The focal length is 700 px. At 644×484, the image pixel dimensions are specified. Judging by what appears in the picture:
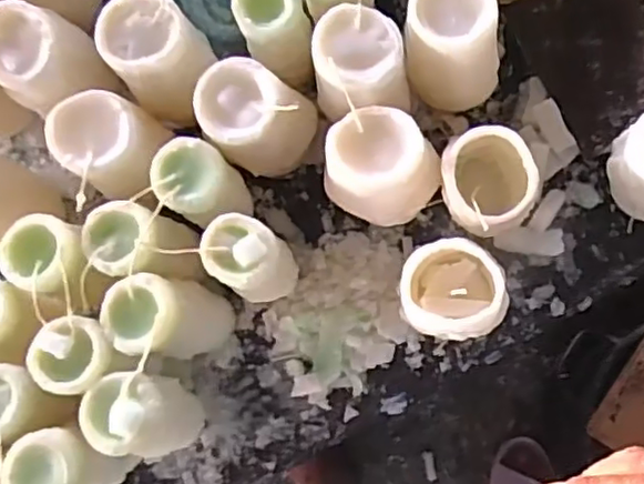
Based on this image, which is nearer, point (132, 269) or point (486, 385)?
point (132, 269)

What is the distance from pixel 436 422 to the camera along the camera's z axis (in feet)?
3.819

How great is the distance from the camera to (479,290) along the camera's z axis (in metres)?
0.482

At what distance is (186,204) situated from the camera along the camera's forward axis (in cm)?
49.2

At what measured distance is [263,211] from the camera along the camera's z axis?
590 millimetres

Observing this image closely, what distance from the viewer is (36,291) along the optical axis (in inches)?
19.37

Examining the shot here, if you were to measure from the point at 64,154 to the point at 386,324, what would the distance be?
260 millimetres

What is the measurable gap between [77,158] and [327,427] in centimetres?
26.8

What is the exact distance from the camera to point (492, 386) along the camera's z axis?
116.8 cm

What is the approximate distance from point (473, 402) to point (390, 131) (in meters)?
0.808

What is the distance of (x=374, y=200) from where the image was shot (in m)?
0.488

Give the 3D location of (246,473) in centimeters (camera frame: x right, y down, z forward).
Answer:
(-5.7, 17.8, 55.6)

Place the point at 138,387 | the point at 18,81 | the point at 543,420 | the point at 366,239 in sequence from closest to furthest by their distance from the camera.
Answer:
1. the point at 138,387
2. the point at 18,81
3. the point at 366,239
4. the point at 543,420

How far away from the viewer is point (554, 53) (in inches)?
21.08

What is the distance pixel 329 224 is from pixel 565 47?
0.774 ft

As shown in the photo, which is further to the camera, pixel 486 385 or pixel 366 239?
pixel 486 385

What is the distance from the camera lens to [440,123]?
1.889 ft

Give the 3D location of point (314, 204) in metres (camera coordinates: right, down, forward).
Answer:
(-0.006, -0.031, 0.584)

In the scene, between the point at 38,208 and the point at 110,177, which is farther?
the point at 38,208

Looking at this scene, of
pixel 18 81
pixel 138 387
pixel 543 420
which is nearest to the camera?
pixel 138 387

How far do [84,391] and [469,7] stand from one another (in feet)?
1.183

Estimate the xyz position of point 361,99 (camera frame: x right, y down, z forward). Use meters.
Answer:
(0.028, -0.099, 0.483)

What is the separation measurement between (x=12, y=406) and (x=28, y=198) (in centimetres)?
17.2
